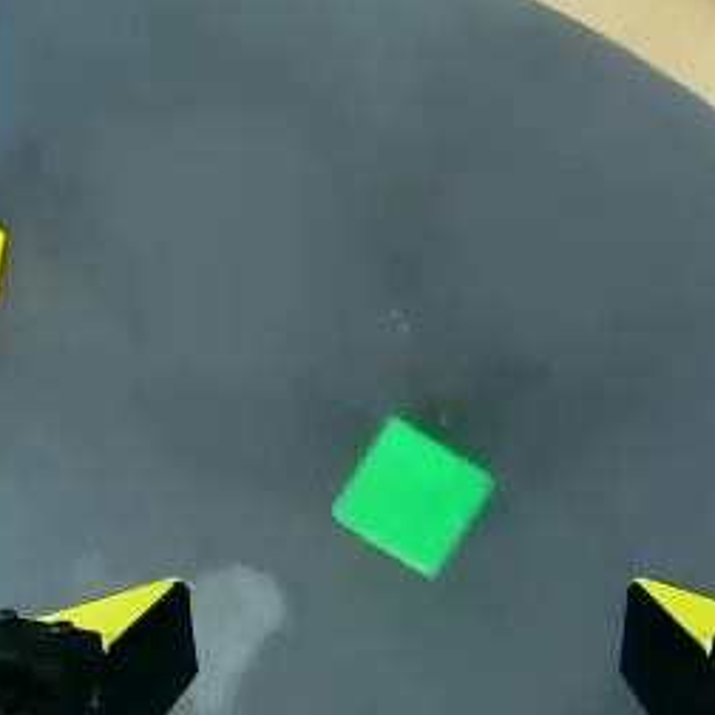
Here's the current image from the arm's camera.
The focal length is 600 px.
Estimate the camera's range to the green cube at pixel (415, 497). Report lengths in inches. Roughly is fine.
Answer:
About 6in.
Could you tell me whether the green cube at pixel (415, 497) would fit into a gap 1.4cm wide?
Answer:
No
